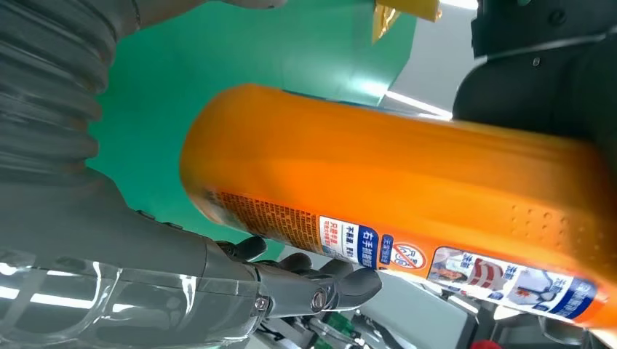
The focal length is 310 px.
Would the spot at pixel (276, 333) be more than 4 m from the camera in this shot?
No.
